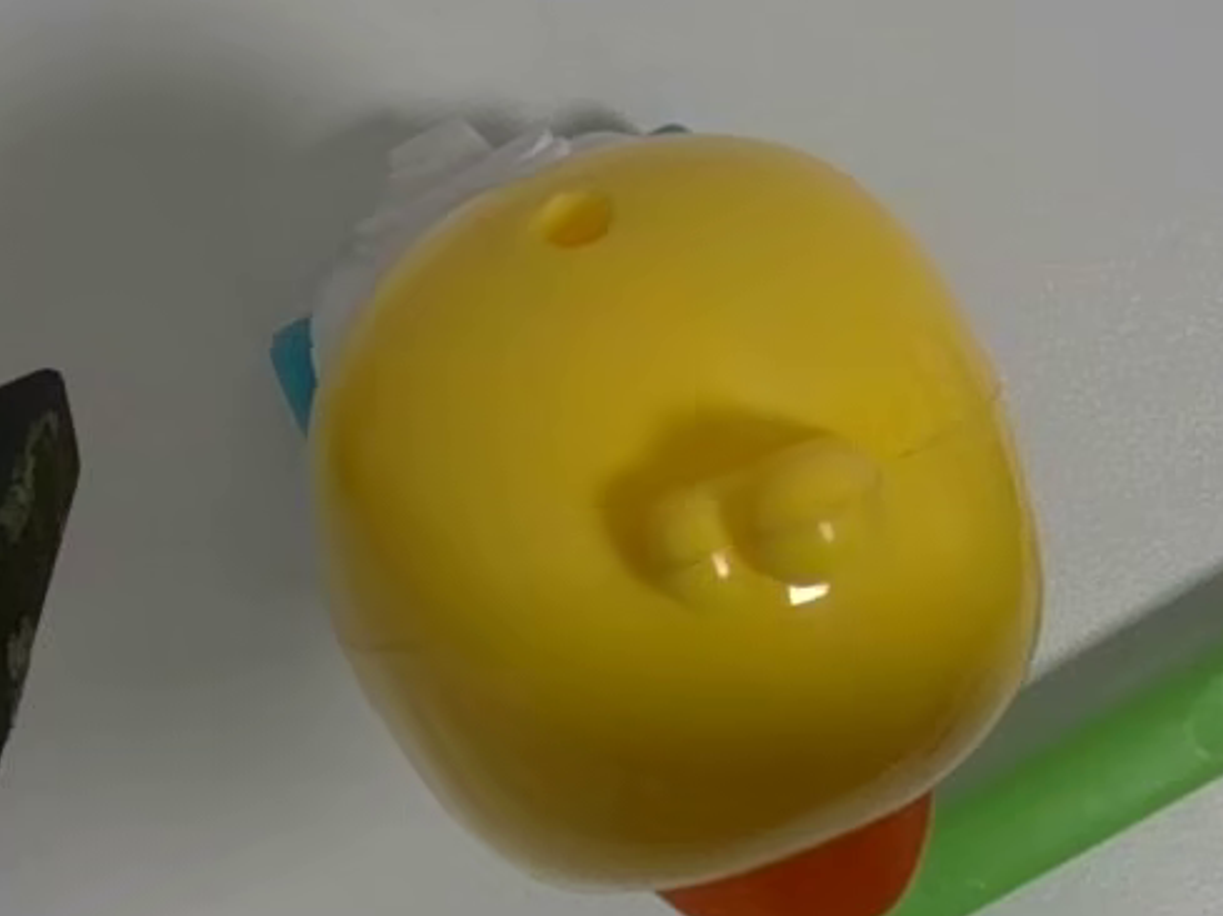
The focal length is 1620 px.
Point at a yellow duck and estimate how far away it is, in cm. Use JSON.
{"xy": [674, 514], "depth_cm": 8.7}
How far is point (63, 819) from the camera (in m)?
0.211
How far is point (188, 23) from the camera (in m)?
0.210
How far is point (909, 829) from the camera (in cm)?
11.8
